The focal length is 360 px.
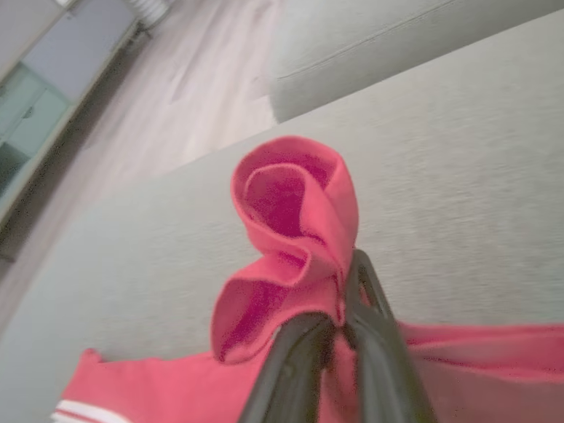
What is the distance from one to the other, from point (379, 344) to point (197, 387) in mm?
206

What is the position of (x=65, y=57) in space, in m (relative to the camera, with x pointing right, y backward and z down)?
(-1.272, -2.350, -0.909)

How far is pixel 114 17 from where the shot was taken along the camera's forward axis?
2734mm

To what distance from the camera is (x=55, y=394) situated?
14.34 inches

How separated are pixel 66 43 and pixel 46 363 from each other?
2.507 m

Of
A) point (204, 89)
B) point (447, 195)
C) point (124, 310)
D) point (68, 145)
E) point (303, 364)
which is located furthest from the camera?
point (68, 145)

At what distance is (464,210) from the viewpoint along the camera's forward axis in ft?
0.666

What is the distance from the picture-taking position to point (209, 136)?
1411 millimetres

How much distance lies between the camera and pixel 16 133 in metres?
2.044

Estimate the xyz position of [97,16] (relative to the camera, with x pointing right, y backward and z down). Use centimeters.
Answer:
(-120.9, -259.9, -128.7)

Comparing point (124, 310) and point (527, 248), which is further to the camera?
point (124, 310)

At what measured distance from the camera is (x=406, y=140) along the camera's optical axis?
0.268m

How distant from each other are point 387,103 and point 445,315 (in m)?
0.207

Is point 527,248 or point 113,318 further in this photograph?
point 113,318

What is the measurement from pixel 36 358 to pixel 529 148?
527mm

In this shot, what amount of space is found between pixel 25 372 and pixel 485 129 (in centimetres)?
52.8

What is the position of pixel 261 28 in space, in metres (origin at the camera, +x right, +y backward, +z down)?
(-0.090, -1.760, -0.860)

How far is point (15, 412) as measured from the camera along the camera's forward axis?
0.398 m

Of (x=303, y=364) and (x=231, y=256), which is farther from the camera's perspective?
(x=231, y=256)

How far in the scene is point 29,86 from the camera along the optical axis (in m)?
2.152

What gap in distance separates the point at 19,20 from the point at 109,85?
24.22 inches

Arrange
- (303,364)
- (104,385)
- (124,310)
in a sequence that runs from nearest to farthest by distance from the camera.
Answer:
(303,364) < (104,385) < (124,310)

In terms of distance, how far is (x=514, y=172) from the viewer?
0.197 m
